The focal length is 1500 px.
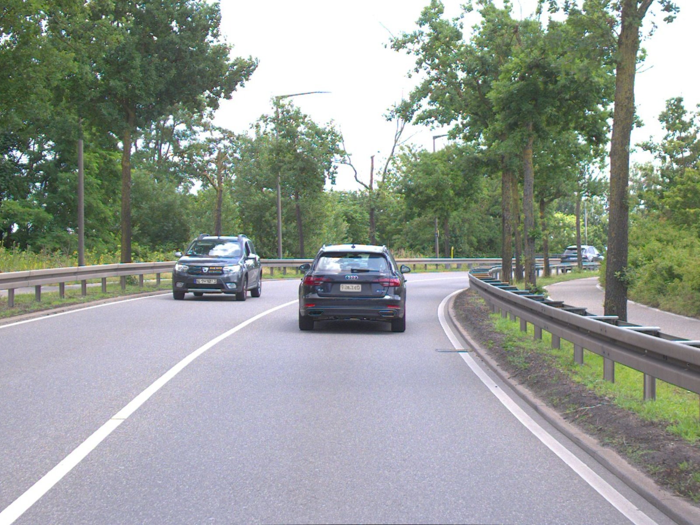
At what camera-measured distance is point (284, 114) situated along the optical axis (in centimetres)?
6620

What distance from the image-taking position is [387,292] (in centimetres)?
2360

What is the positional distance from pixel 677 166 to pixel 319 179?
67.3ft

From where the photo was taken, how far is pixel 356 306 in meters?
23.4

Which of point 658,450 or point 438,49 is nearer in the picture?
point 658,450

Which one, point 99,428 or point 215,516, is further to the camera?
point 99,428

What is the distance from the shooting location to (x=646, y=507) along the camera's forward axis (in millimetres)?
8779

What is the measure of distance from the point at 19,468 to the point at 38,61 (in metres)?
21.3

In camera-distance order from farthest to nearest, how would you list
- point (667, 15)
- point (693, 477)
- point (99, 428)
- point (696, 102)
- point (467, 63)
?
point (696, 102) > point (467, 63) > point (667, 15) > point (99, 428) > point (693, 477)

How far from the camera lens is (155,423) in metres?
12.6

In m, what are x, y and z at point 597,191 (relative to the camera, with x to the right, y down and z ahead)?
(10.60, -3.00, 63.99)

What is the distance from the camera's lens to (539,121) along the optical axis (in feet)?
95.0

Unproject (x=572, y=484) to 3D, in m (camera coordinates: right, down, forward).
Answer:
(1.43, 1.42, 9.62)

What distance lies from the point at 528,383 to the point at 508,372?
4.65 ft

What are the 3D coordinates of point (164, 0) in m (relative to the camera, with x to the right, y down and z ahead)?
(-5.04, -7.10, 40.89)

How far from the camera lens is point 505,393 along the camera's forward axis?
51.0 feet

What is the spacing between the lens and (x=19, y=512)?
8368 mm

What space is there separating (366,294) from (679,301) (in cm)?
911

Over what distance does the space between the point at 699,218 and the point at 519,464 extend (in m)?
35.6

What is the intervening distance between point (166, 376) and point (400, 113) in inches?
935

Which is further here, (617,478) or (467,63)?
(467,63)

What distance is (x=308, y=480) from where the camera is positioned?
9711 millimetres

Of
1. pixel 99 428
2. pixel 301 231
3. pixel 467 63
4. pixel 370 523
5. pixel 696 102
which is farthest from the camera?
pixel 301 231
